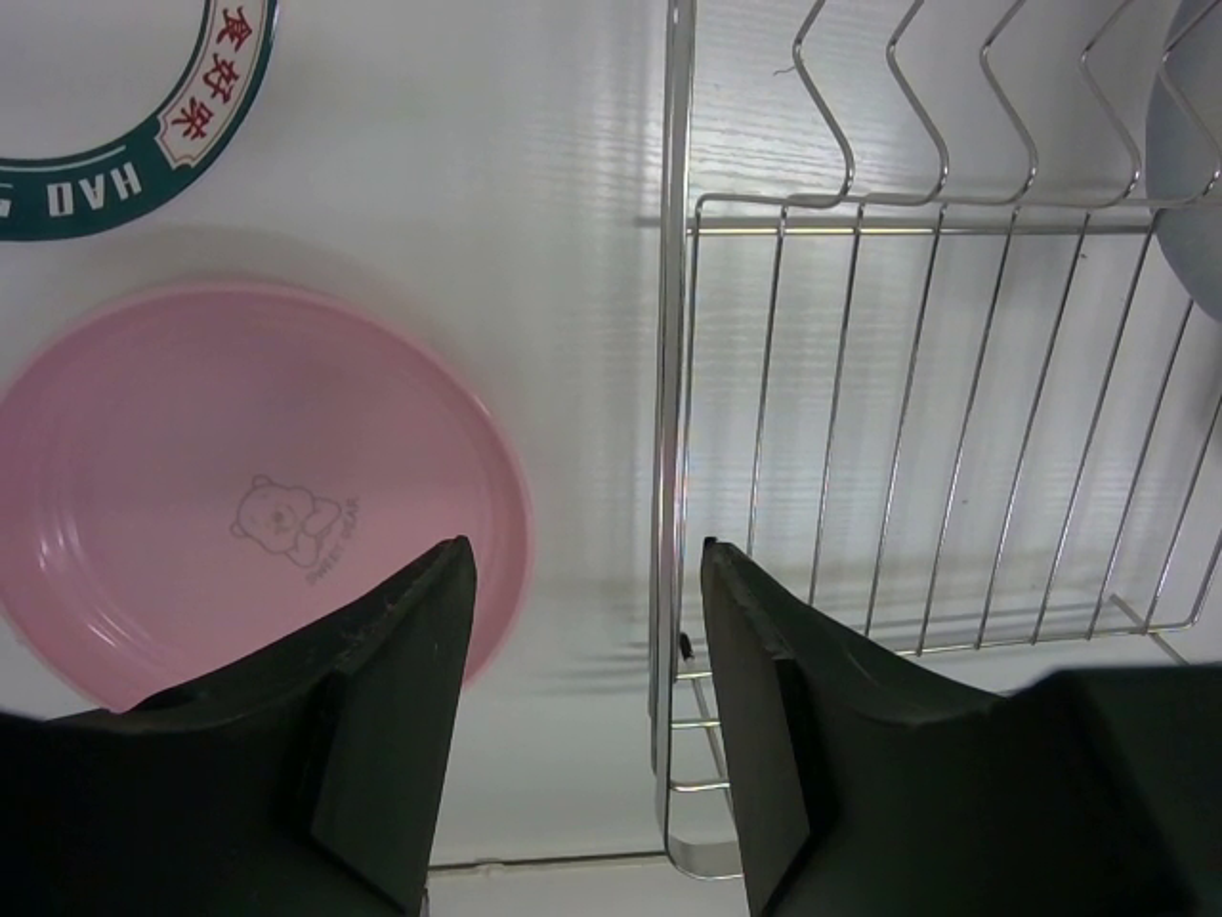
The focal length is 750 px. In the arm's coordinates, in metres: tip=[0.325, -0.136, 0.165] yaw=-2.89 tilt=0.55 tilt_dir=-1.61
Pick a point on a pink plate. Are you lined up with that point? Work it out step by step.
Pink plate: pixel (231, 457)
Where the gripper would land: (531, 376)
Offset right in the image ≈ -0.116 m
Offset up in the image ≈ -0.026 m
Image right, in the arm's axes = (cos(yaw), sin(yaw)) = (cos(-2.89), sin(-2.89)) = (-0.969, -0.249)
Image up, in the arm's axes = (-sin(yaw), cos(yaw)) = (0.249, -0.969)
Move = offset right · image right + offset up · image up = -0.116 · (-0.969, -0.249) + (-0.026) · (0.249, -0.969) = (0.106, 0.054) m
Target = tip + move = (0.325, -0.136) + (0.106, 0.054) = (0.431, -0.082) m
Distance to move = √(0.106² + 0.054²) = 0.119 m
Lined up (within 0.02 m)? 0.119 ≥ 0.02, so no
